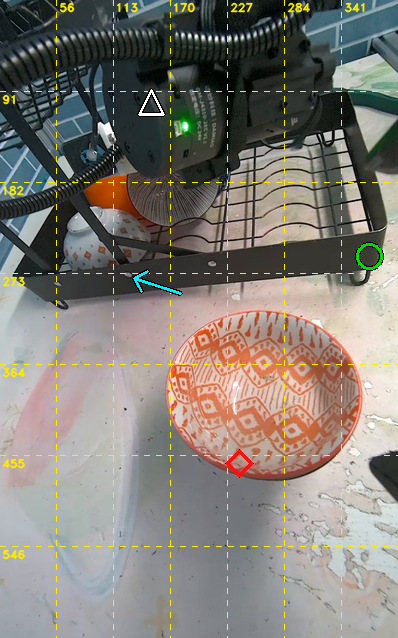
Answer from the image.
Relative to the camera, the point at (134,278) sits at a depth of 0.34 m.
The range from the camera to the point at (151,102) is 0.14 m.
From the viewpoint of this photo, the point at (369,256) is 0.26 m away.
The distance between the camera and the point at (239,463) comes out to 0.18 m.
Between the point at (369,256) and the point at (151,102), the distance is 0.21 m.
